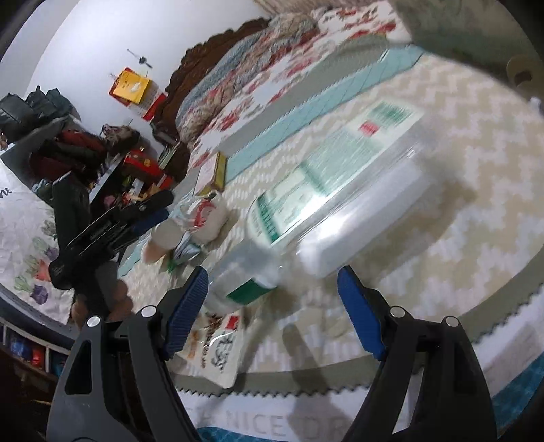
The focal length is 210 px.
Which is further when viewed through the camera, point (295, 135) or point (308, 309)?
point (295, 135)

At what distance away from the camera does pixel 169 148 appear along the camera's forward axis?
1.895 m

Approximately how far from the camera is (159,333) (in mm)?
62

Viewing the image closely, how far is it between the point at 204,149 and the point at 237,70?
919 millimetres

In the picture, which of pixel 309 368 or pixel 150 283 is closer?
pixel 309 368

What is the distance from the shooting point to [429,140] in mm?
134

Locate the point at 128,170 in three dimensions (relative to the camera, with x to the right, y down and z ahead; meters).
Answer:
(-1.488, -0.491, 1.760)

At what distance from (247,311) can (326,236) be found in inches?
4.19

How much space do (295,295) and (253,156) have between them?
0.244 m

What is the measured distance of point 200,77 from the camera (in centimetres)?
175.2

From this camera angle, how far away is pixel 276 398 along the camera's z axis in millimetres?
112

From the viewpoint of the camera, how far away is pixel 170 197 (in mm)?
219

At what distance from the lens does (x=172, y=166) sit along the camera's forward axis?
1884 millimetres

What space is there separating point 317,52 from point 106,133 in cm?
224.5

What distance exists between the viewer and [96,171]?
4.583 ft

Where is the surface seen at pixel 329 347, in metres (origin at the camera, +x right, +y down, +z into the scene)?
(0.037, 0.084, 0.114)

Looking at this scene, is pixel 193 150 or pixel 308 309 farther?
pixel 193 150

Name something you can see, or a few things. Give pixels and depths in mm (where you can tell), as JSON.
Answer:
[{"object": "printed snack packet", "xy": [218, 347], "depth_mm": 171}, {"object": "green label", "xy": [250, 290]}, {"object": "wad", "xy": [204, 218], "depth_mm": 254}]
